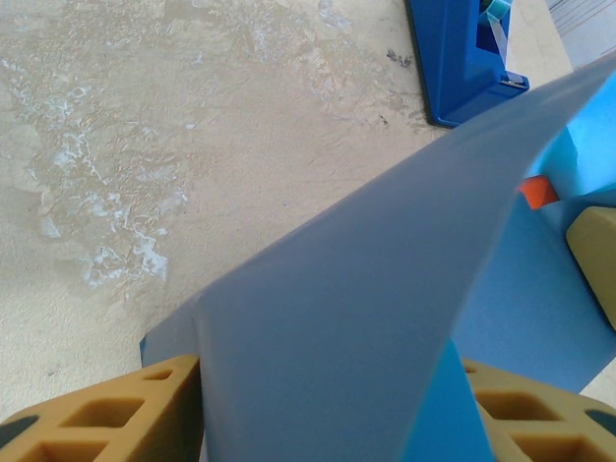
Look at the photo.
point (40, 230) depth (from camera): 7.6 inches
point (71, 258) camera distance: 7.7 inches
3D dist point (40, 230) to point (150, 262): 2.2 inches
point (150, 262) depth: 8.4 inches
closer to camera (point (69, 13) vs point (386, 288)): Point (386, 288)
